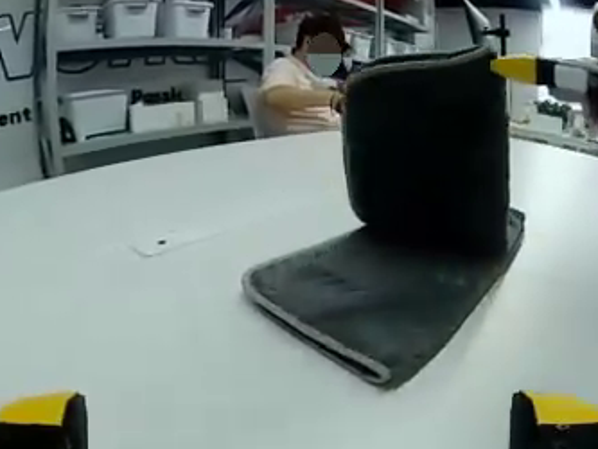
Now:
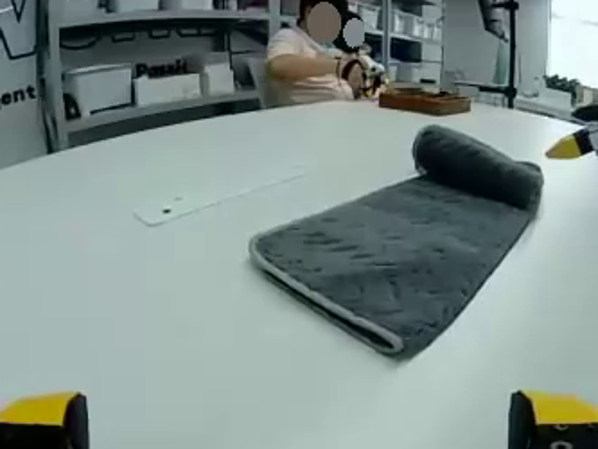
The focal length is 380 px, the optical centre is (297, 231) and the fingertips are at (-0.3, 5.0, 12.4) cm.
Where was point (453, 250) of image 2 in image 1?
[440, 284]
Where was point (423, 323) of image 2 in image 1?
[410, 355]
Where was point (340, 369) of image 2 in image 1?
[330, 399]
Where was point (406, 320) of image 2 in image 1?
[394, 352]
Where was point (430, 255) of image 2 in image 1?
[417, 290]
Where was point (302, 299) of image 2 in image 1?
[293, 331]
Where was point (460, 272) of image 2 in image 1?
[447, 305]
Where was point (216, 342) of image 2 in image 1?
[210, 371]
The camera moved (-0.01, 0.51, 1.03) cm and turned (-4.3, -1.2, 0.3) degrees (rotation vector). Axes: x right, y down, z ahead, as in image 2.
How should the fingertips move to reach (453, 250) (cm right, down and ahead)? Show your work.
In image 1: (440, 284)
Lens distortion: small
Corrected for the turn = (440, 284) rotated by (4.3, 1.2, -0.3) degrees = (448, 255)
Disparity in x = 448 - 453 = -5 px, too small to triangulate
Depth: about 31.8 cm
Right of the camera: about 13.9 cm
Down from the camera: about 1.7 cm
From the fingertips = (right, down, depth) - fingertips = (13.9, 1.7, 31.8) - (-0.3, 5.0, 12.4) = (14.2, -3.3, 19.4) cm
If I closed now, would that point be between the fingertips? no
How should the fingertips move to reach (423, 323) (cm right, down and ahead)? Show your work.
In image 1: (410, 355)
Lens distortion: small
Corrected for the turn = (410, 355) rotated by (4.3, 1.2, -0.3) degrees = (417, 324)
Disparity in x = 417 - 423 = -6 px, too small to triangulate
Depth: about 22.9 cm
Right of the camera: about 8.1 cm
Down from the camera: about 6.0 cm
From the fingertips = (right, down, depth) - fingertips = (8.1, 6.0, 22.9) - (-0.3, 5.0, 12.4) = (8.4, 1.0, 10.5) cm
If I closed now, would that point be between the fingertips? no
